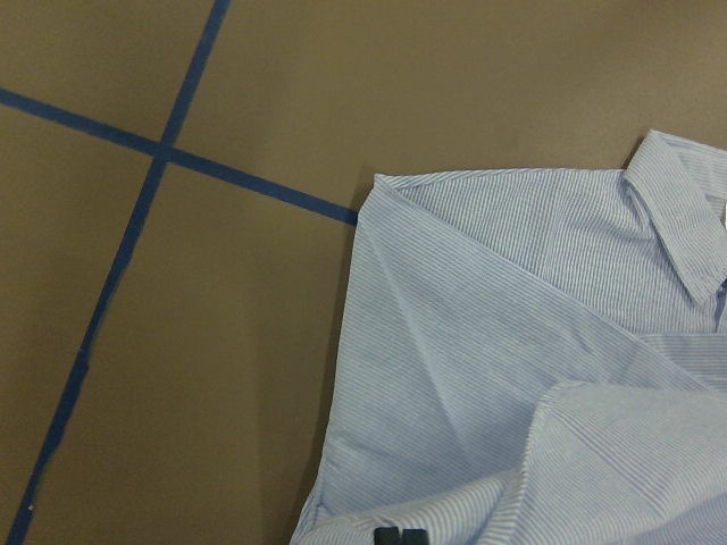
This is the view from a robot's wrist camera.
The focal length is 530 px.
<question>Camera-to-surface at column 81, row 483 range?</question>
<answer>13.1 in.</answer>
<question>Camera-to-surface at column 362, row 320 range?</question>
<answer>14.0 in.</answer>
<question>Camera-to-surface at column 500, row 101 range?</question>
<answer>14.9 in.</answer>
